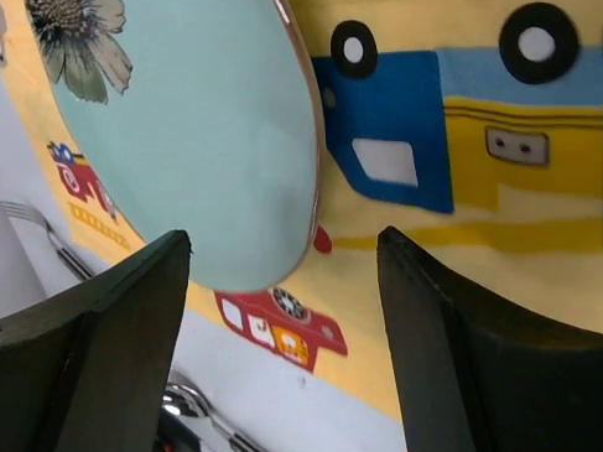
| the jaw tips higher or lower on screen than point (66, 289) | higher |
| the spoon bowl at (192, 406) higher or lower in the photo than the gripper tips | lower |
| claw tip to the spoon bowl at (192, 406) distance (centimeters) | 31.5 |
